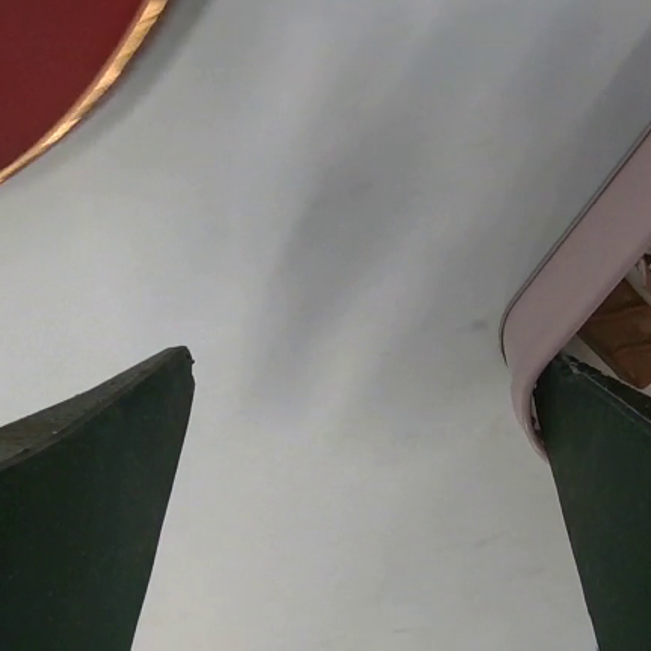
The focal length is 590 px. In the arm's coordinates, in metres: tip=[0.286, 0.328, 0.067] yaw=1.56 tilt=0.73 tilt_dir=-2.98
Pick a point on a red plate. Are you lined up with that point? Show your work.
Red plate: at (32, 15)
Spot straight below the gripper: (385, 320)
Error right in the image ~ -0.110 m
Error up in the image ~ 0.098 m
Image right, in the arm's axes = (cos(yaw), sin(yaw)) = (cos(1.56), sin(1.56)) = (0.011, 1.000)
Image up, in the arm's axes = (-sin(yaw), cos(yaw)) = (-1.000, 0.011)
Move = error right * image right + error up * image up = -0.110 * (0.011, 1.000) + 0.098 * (-1.000, 0.011) = (-0.099, -0.109) m
Goal = tip + move = (0.286, 0.328) + (-0.099, -0.109) = (0.187, 0.219) m
Distance to move = sqrt((-0.099)**2 + (-0.109)**2) = 0.147 m
Lined up (within 0.02 m)? 0.147 >= 0.02, so no
